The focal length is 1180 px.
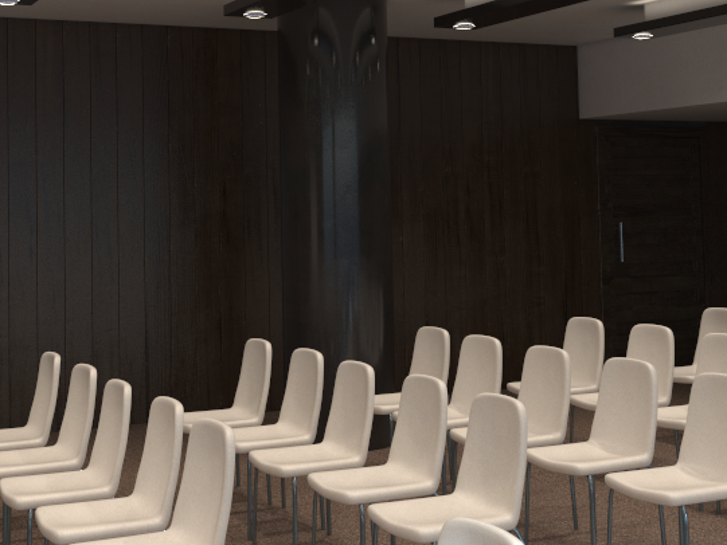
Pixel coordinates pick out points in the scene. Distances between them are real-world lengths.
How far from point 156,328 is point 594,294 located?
4.33 m

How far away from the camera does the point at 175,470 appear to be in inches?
183

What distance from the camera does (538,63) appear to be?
36.0 ft

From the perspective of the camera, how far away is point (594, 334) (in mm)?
8051

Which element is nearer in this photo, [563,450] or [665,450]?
[563,450]

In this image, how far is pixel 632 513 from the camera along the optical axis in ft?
21.7

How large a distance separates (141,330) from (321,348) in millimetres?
1812

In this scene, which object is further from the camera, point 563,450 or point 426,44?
point 426,44

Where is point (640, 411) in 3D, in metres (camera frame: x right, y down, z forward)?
(1.33, 0.66, 5.92)

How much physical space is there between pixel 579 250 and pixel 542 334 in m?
0.89

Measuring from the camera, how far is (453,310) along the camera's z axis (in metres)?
10.6

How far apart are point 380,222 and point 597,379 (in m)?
1.76

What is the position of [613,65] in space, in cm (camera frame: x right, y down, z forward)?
(226, -189, 1076)

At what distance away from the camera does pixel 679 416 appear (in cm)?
693

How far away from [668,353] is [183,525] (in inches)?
156

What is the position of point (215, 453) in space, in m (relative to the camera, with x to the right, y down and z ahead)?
(-0.54, 0.65, 4.34)

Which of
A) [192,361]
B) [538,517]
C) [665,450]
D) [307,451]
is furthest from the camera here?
[192,361]

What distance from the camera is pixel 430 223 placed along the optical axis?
10482 millimetres

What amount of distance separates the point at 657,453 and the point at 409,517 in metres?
3.86

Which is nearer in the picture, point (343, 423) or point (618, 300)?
point (343, 423)

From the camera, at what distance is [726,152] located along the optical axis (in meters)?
12.1

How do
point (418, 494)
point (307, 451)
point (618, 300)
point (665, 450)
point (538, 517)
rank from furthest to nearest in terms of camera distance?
point (618, 300) > point (665, 450) > point (538, 517) > point (307, 451) > point (418, 494)

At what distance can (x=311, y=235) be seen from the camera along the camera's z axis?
320 inches
